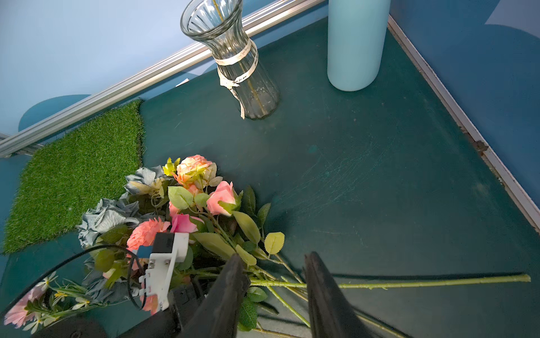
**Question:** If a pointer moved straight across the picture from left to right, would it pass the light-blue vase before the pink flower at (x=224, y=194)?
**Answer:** no

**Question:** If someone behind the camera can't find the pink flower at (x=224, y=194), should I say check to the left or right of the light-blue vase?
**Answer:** left

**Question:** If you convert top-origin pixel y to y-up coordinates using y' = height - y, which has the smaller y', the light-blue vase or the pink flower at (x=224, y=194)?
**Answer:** the pink flower

